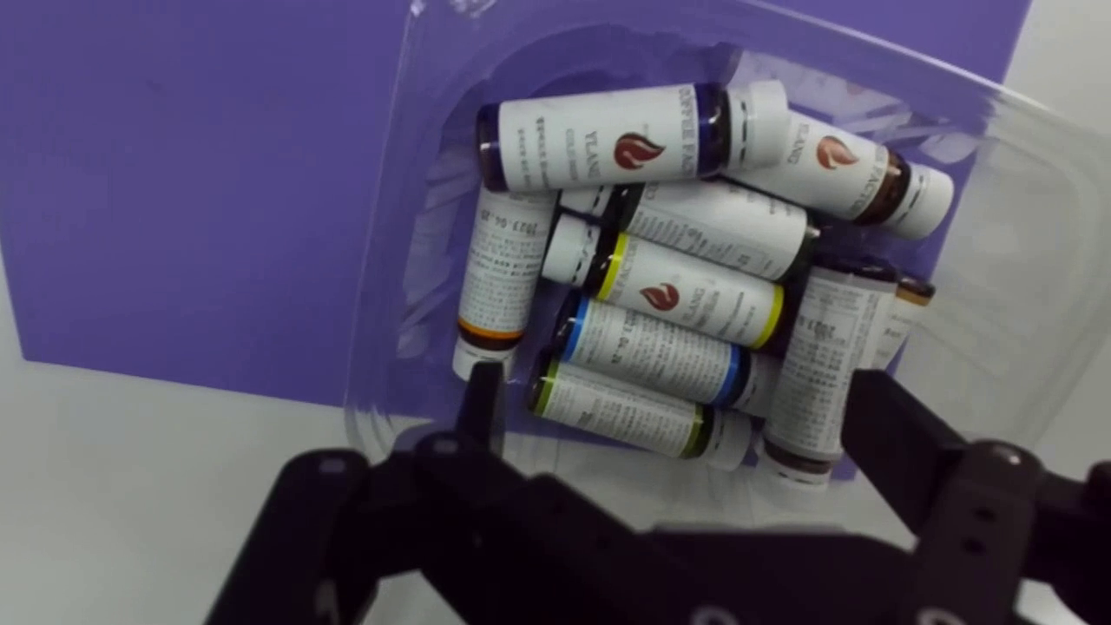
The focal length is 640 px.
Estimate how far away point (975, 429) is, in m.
0.242
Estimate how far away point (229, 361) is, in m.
0.247
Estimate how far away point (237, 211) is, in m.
0.223
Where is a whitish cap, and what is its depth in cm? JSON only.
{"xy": [927, 200], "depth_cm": 18.7}
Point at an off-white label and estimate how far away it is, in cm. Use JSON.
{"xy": [611, 137], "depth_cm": 16.0}
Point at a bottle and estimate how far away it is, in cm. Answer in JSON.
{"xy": [634, 415], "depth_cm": 21.6}
